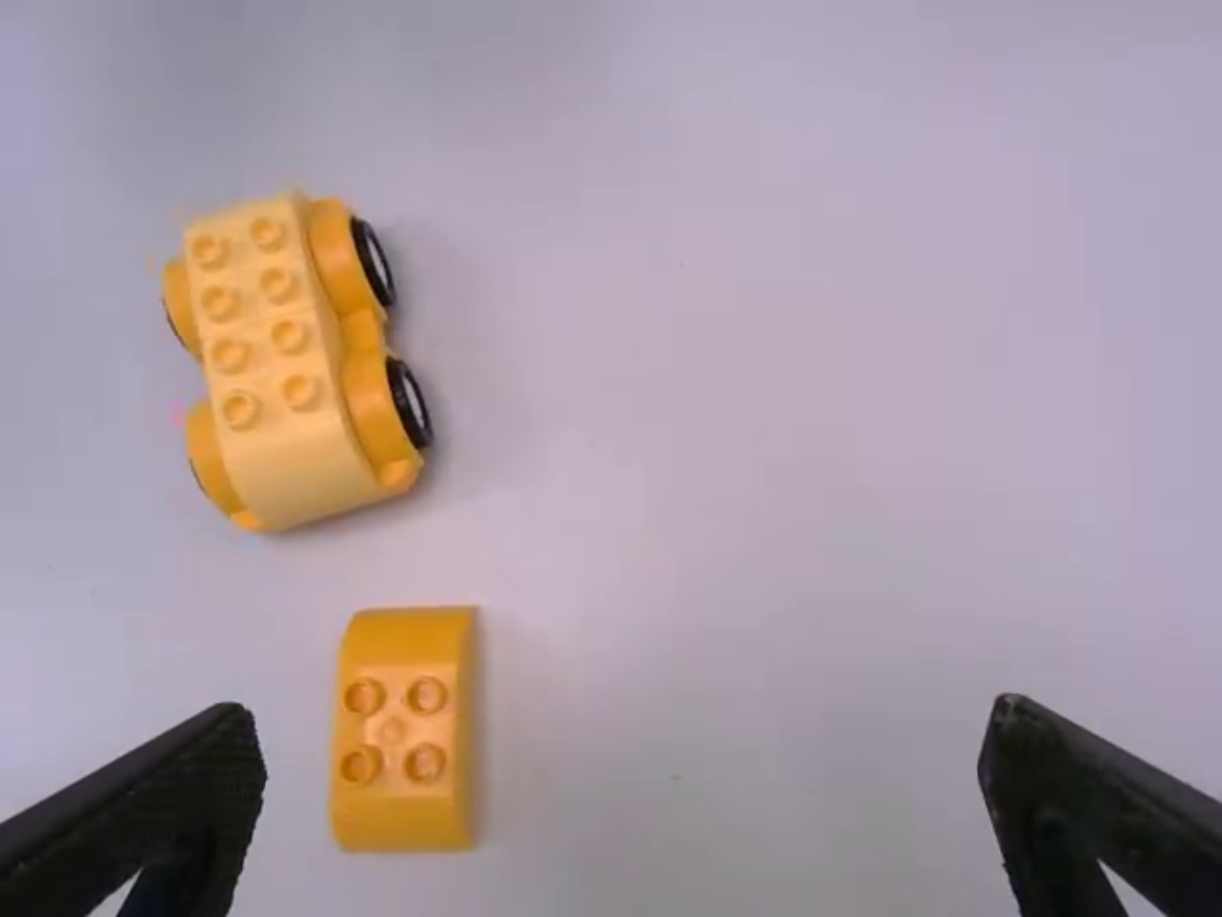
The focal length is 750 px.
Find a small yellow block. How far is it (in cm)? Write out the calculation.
Position in the image: (401, 749)
Opposite edges: (401, 851), (403, 610)
Size in pixels = √((403 − 401)² + (851 − 610)²) = 241 px
Actual size ≈ 5.9 cm
Distance = focal length × actual size / size in pixels = 750 × 5.9 / 241 = 18.4 cm
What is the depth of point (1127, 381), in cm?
22.2
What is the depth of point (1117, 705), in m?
0.198
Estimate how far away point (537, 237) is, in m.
0.243
